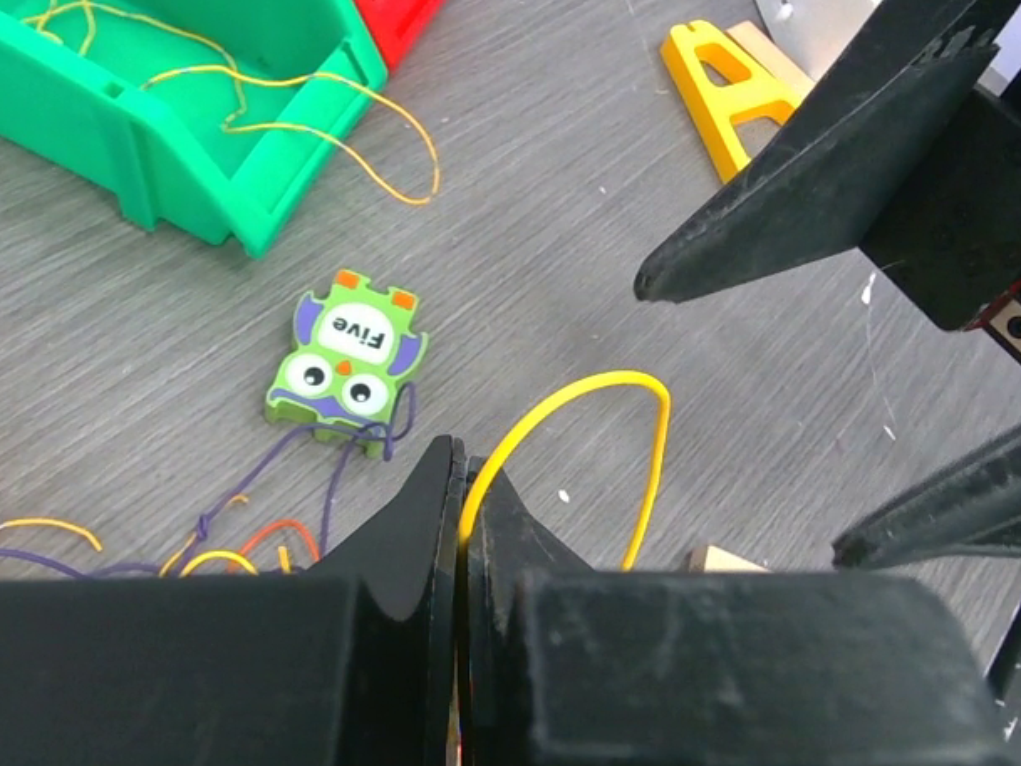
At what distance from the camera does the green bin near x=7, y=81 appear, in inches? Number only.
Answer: 10.5
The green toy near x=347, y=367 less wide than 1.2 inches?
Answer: No
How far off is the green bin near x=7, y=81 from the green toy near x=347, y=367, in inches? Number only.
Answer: 6.5
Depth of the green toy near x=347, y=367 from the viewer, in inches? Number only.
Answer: 11.3
